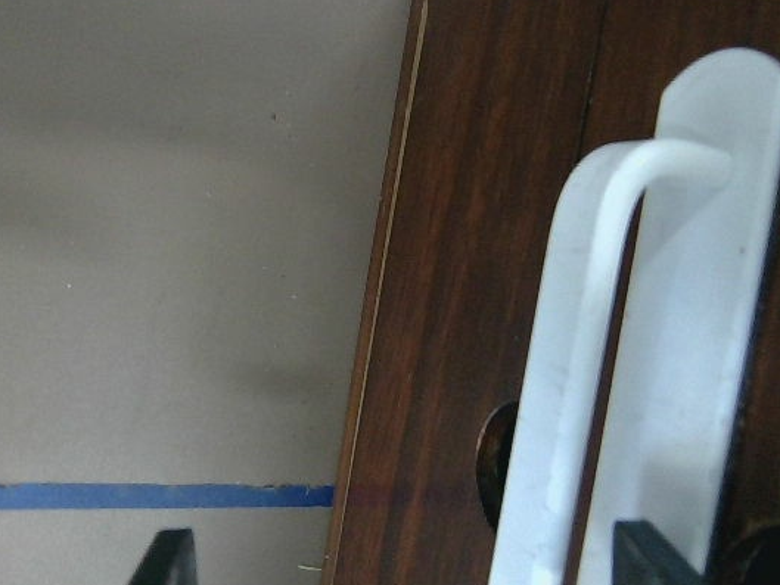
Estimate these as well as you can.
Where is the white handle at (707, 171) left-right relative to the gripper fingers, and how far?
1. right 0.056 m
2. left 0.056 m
1
